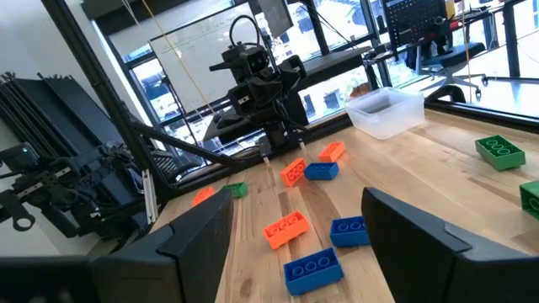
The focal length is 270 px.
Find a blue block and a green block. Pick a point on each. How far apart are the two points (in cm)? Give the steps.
Blue block: at (313, 272), depth ≈ 30.9 cm
Green block: at (502, 155), depth ≈ 36.7 cm
Gap across the image ≈ 29.6 cm
Depth gap = 36.7 - 30.9 = 5.8 cm
Distance = sqrt(gap across the image^2 + depth gap^2) = sqrt(29.6^2 + 5.8^2) = 30.2 cm
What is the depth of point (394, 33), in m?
2.214
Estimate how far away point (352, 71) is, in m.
1.150
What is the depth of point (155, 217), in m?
0.702
